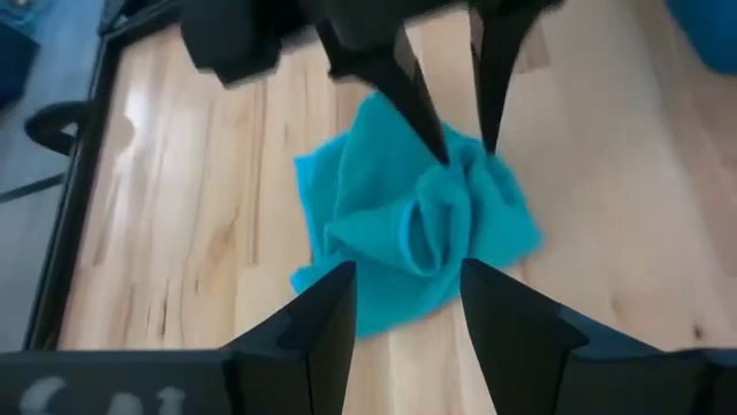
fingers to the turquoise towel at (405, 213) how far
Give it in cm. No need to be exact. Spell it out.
Eleven centimetres.

